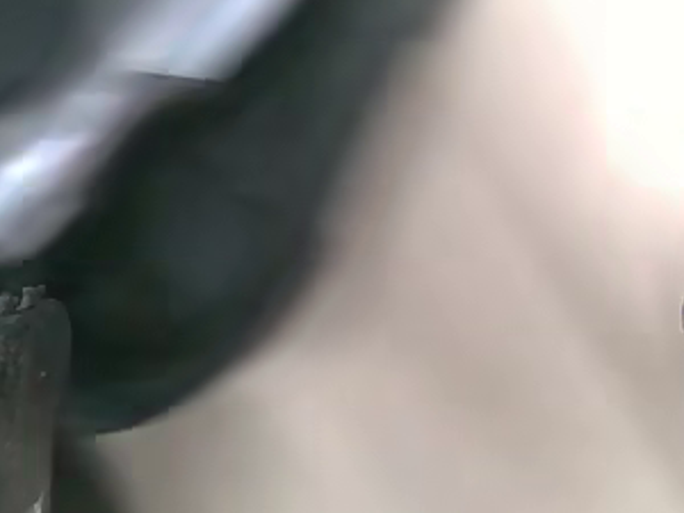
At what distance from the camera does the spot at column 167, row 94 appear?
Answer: Around 10.3 centimeters.
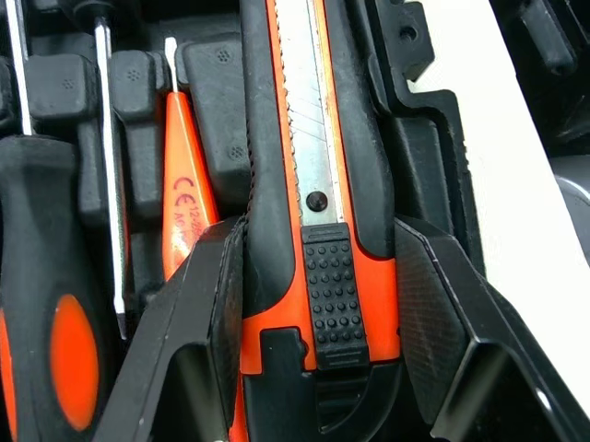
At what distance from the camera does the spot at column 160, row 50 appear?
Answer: Around 12.0 centimeters.
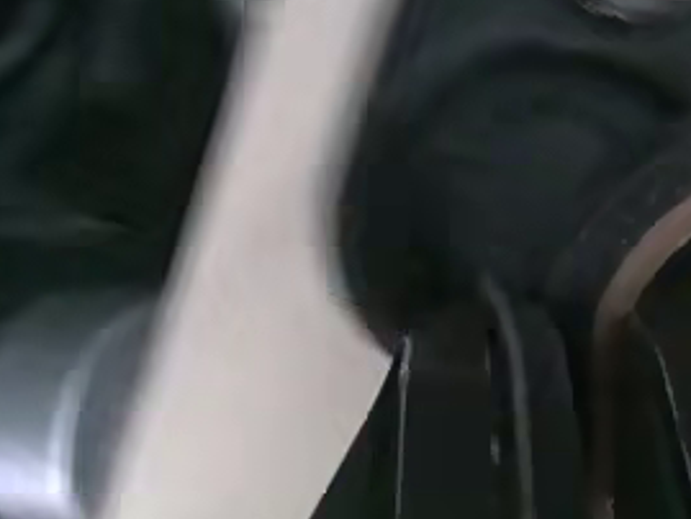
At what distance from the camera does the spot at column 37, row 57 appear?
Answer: Around 30.5 centimeters.
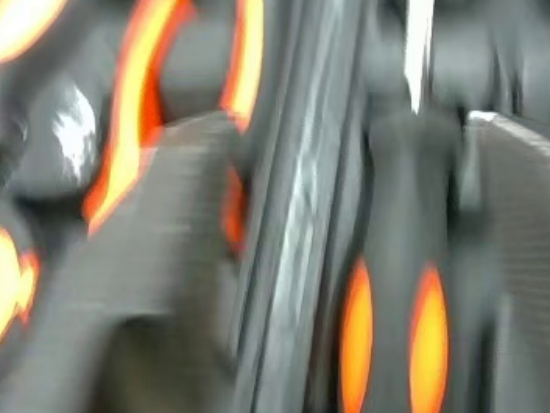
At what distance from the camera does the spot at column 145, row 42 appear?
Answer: Around 18.4 centimeters.
